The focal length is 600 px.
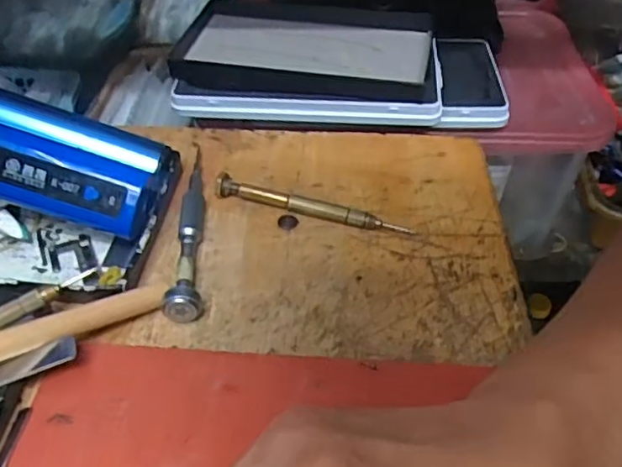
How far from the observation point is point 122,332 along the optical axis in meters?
0.275

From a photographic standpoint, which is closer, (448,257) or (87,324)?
(87,324)

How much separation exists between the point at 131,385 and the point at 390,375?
10.8 cm

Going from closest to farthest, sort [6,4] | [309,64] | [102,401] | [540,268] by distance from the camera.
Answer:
[102,401], [309,64], [540,268], [6,4]

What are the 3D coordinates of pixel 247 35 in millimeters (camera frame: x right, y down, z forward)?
(-46, -143, 438)

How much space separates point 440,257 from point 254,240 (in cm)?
9.7

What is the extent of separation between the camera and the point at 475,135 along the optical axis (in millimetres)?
424

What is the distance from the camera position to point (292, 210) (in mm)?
329

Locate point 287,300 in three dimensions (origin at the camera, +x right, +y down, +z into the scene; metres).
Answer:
(-0.011, 0.032, 0.290)

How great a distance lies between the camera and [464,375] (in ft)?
0.839

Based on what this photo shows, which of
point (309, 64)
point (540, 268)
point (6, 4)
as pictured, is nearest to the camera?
point (309, 64)

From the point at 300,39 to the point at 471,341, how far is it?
0.860ft

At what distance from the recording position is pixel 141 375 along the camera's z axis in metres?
0.254

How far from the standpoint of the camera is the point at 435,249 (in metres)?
0.314

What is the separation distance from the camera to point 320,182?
34.8 cm

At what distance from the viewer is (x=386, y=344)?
275 millimetres

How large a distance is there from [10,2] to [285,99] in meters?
0.409

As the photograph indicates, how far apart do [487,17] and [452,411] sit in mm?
368

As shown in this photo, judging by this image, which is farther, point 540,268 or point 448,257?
point 540,268

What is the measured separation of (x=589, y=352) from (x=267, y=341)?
5.32 inches

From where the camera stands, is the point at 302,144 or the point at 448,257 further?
the point at 302,144

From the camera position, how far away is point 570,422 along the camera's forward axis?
0.557 ft

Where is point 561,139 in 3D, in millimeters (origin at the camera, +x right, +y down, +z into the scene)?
(176, -66, 425)
